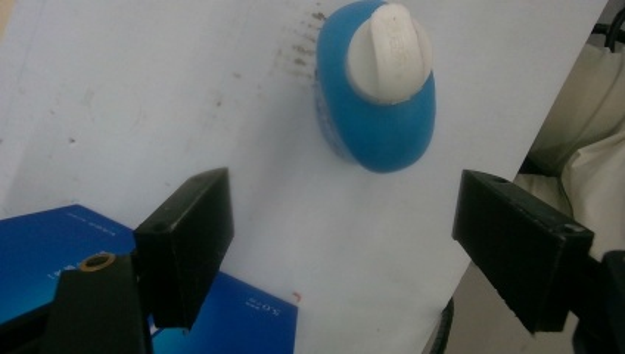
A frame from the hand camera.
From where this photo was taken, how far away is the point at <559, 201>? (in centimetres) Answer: Estimated at 43.9 centimetres.
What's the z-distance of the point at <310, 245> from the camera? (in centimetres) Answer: Looks like 32.0 centimetres.
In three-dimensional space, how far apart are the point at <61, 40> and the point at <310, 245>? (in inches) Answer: I get 12.1 inches.
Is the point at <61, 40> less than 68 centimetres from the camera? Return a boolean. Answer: true
